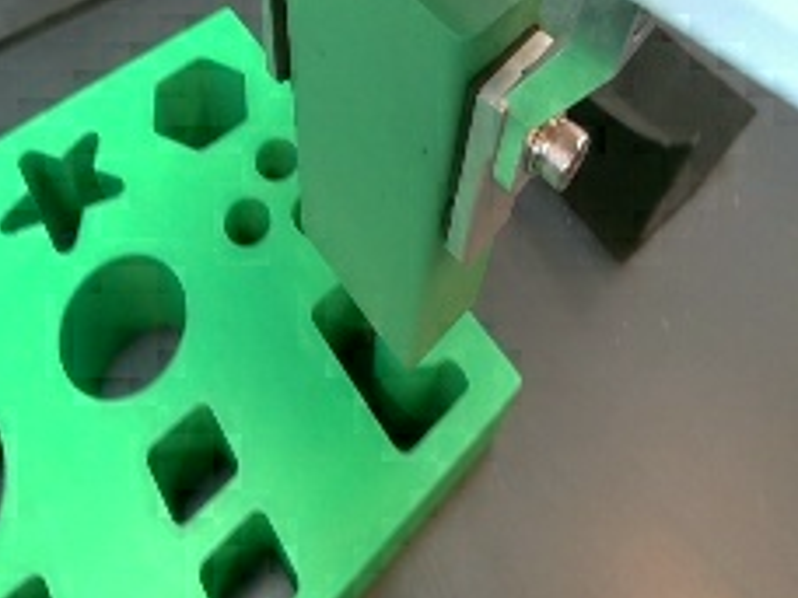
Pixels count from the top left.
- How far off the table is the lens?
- 25.4cm
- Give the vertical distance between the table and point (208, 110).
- 2.1cm
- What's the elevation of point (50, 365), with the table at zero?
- 4.9cm
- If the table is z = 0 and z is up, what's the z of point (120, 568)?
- 4.9cm
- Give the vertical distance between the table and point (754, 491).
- 0.0cm
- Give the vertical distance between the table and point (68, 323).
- 4.4cm
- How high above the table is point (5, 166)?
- 4.9cm
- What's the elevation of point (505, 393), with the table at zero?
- 4.9cm
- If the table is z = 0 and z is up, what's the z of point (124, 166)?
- 4.9cm
